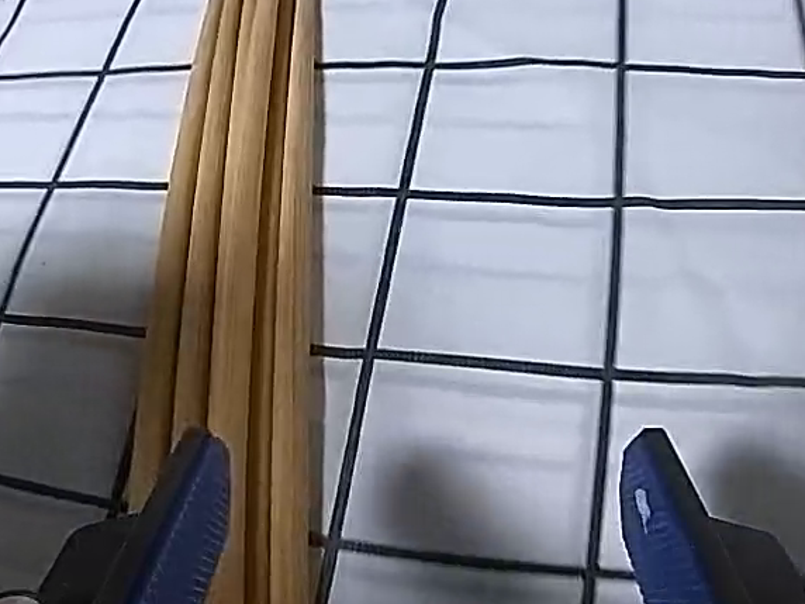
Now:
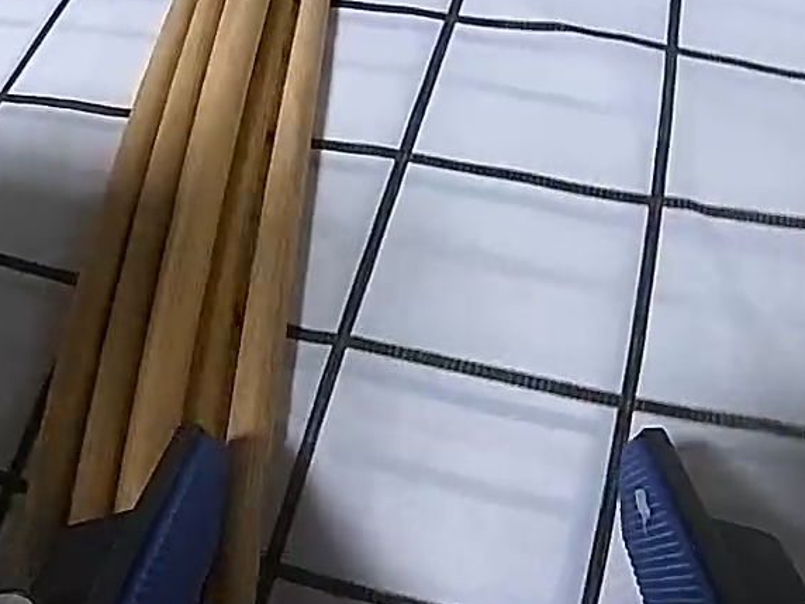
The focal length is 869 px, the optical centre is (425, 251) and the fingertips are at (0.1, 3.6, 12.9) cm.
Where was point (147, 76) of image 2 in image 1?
[177, 152]
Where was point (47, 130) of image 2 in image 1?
[100, 209]
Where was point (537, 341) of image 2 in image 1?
[528, 333]
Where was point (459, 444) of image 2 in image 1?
[471, 424]
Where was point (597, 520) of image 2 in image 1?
[593, 471]
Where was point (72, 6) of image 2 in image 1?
[101, 96]
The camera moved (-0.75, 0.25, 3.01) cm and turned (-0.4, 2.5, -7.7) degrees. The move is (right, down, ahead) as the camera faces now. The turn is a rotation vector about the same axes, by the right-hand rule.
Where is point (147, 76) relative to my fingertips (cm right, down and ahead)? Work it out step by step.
In image 1: (177, 152)
Lens distortion: too large to triangulate
Estimated depth ~ 17.1 cm
Right of the camera ~ -5.8 cm
Down from the camera ~ -3.6 cm
From the fingertips = (right, down, depth) - fingertips = (-5.8, -3.6, 17.1) - (0.1, 3.6, 12.9) = (-5.9, -7.2, 4.2) cm
Between the fingers? no
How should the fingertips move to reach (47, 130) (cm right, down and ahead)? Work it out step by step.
In image 1: (100, 209)
Lens distortion: too large to triangulate
Estimated depth ~ 17.0 cm
Right of the camera ~ -8.0 cm
Down from the camera ~ -2.6 cm
From the fingertips = (right, down, depth) - fingertips = (-8.0, -2.6, 17.0) - (0.1, 3.6, 12.9) = (-8.1, -6.2, 4.1) cm
Between the fingers? no
